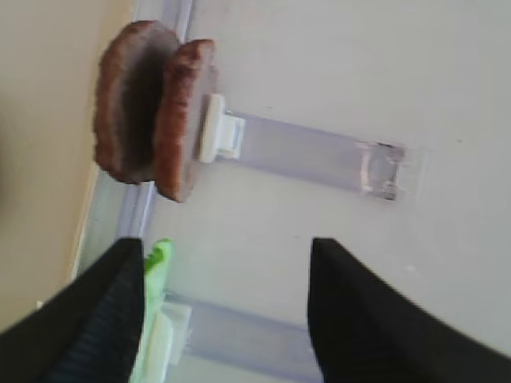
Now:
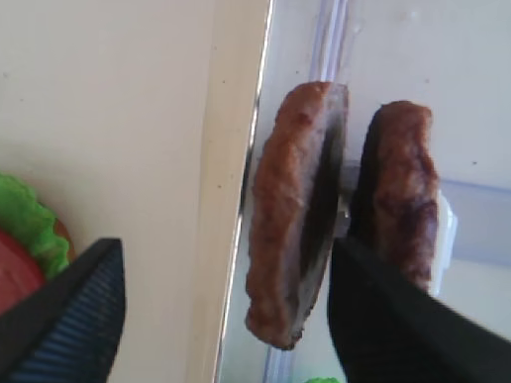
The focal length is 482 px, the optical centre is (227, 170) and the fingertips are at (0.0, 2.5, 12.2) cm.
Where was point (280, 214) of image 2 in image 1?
[110, 72]
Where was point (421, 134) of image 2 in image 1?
[198, 44]
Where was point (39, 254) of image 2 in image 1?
out of view
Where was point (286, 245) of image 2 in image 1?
[112, 90]
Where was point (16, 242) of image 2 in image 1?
out of view
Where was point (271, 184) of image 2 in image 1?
[109, 59]
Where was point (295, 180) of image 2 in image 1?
[121, 55]
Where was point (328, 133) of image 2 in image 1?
[149, 42]
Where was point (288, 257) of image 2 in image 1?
[114, 99]
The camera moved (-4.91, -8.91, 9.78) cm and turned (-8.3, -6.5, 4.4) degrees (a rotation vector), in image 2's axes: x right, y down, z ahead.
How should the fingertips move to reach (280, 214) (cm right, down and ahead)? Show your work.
Match in image 1: (110, 72)
Lens distortion: small
With the camera's turn undone = (110, 72) rotated by (8.3, 6.5, -4.4) degrees = (153, 7)
Disparity in y = 7 − 214 = -207 px
Pixels from centre = 7 − 170 = -163 px
Depth = (focal length × move down − pixels from centre × move ahead) / disparity = (482 × (-8.91) − (-163) × 9.78) / (-207) = (-4294.62 − (-1594.14)) / (-207) = -2700.48 / (-207) = 13.0 cm
Right of the camera = (x − centre x) × depth / focal length = (280 − 227) × 13.0 / 482 = 1.4 cm
Down from the camera = (y − centre y) × depth / focal length = (214 − 170) × 13.0 / 482 = 1.2 cm
Offset = (right, down, depth) − fingertips = (1.4, 1.2, 13.0) − (0.0, 2.5, 12.2) = (1.4, -1.3, 0.8) cm
Is that point where the fingertips would close? maybe
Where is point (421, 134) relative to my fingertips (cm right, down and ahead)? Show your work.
Match in image 1: (198, 44)
Lens distortion: small
With the camera's turn undone = (198, 44) rotated by (8.3, 6.5, -4.4) degrees = (240, -33)
Disparity in x = 240 − 421 = -181 px
Pixels from centre = 240 − 227 = 13 px
Depth = (focal length × move right − pixels from centre × move ahead) / disparity = (482 × (-4.91) − 13 × 9.78) / (-181) = (-2366.62 − 127.14) / (-181) = -2493.76 / (-181) = 13.8 cm
Right of the camera = (x − centre x) × depth / focal length = (421 − 227) × 13.8 / 482 = 5.6 cm
Down from the camera = (y − centre y) × depth / focal length = (134 − 170) × 13.8 / 482 = -1.0 cm
Offset = (right, down, depth) − fingertips = (5.6, -1.0, 13.8) − (0.0, 2.5, 12.2) = (5.6, -3.5, 1.6) cm
Is that point where the fingertips would close? no
